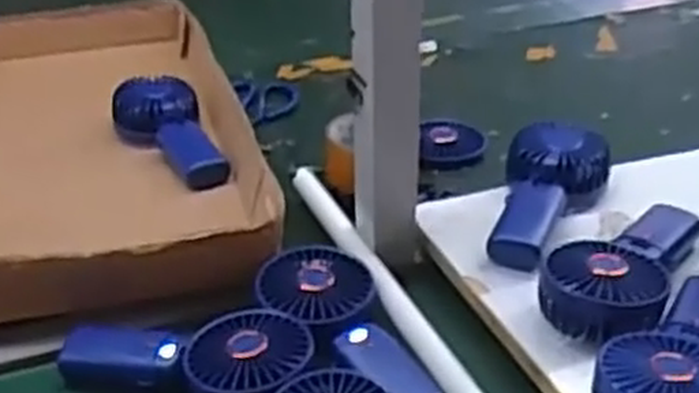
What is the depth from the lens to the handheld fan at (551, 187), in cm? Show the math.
Opposite edges: (564, 122), (529, 271)
Real size across the line of sight ≈ 12.6 cm
Size in pixels = √((564 − 529)² + (271 − 122)²) = 153 px
Focal length ≈ 970 px
Distance = focal length × real size ÷ size in pixels = 970 × 12.6 ÷ 153 = 79.9 cm
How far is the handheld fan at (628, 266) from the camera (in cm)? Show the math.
Opposite edges: (538, 298), (698, 228)
Real size across the line of sight ≈ 13.0 cm
Size in pixels = √((698 − 538)² + (298 − 228)²) = 175 px
Distance = focal length × real size ÷ size in pixels = 970 × 13.0 ÷ 175 = 72.1 cm
